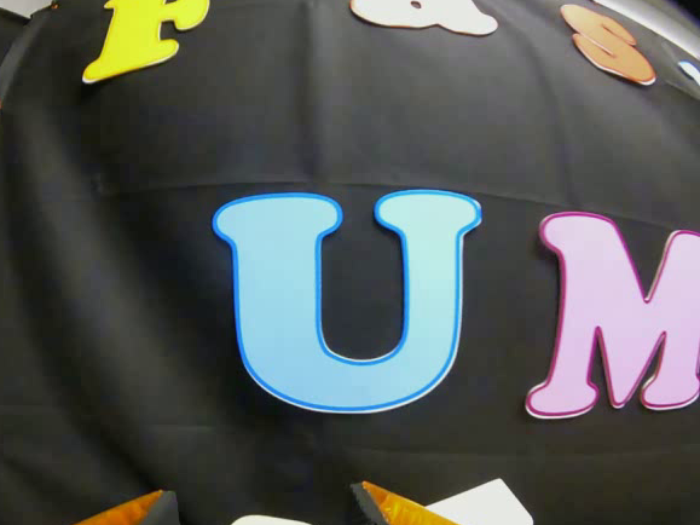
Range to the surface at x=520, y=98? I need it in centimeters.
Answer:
48.8
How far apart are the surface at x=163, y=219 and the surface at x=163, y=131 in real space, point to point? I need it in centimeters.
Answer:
15.3
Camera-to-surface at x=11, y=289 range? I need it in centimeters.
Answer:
43.8
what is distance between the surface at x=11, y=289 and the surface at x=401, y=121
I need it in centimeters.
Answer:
64.4
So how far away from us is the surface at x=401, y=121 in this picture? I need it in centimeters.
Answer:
48.0
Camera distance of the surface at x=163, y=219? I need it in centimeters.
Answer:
46.3
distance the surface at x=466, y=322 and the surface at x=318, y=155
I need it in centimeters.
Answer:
29.0
